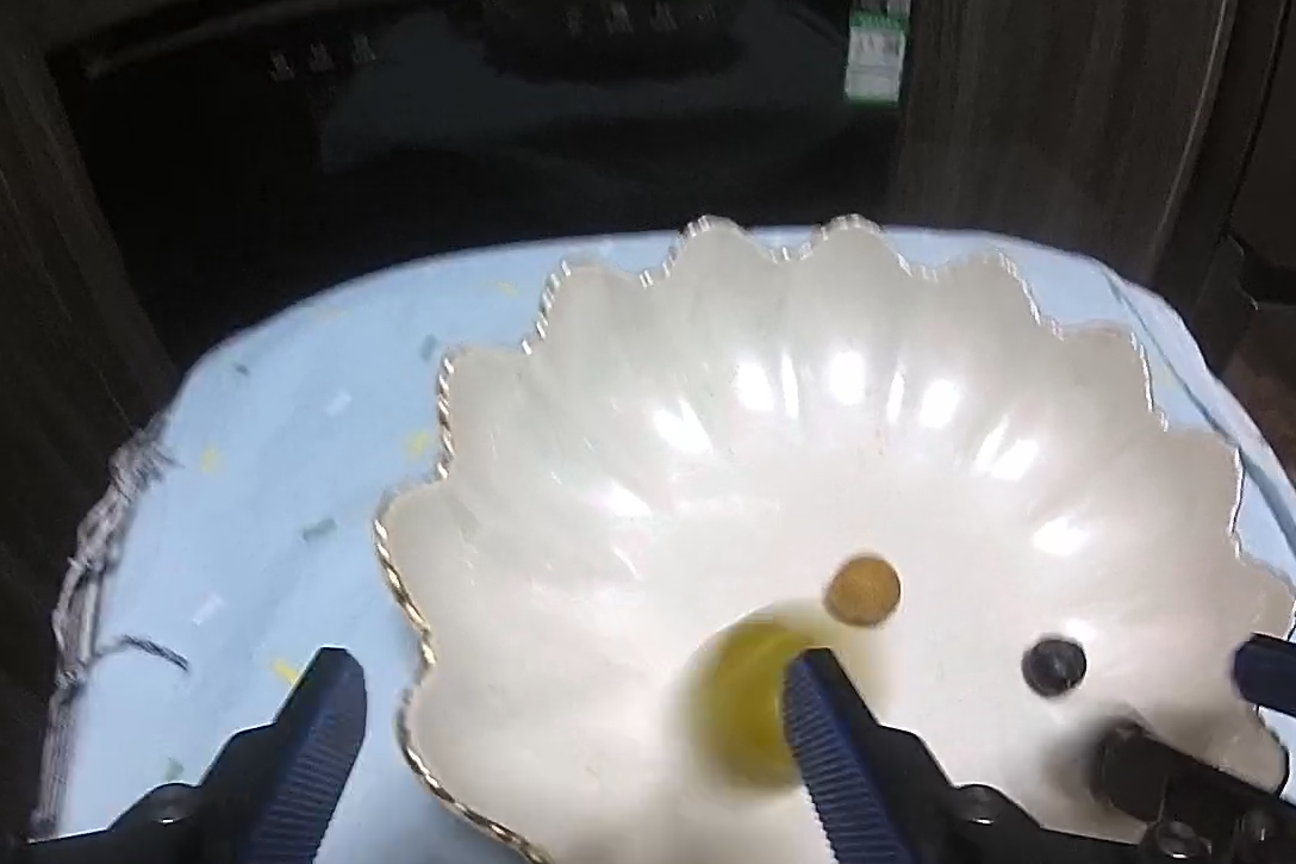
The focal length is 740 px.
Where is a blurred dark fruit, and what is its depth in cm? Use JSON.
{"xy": [1055, 666], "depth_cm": 19.5}
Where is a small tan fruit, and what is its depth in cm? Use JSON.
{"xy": [864, 590], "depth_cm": 21.6}
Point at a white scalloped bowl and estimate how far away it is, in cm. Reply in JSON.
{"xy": [822, 423], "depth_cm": 27.9}
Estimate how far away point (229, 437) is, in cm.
30.3
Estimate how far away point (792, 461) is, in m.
0.272
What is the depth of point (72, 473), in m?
0.452
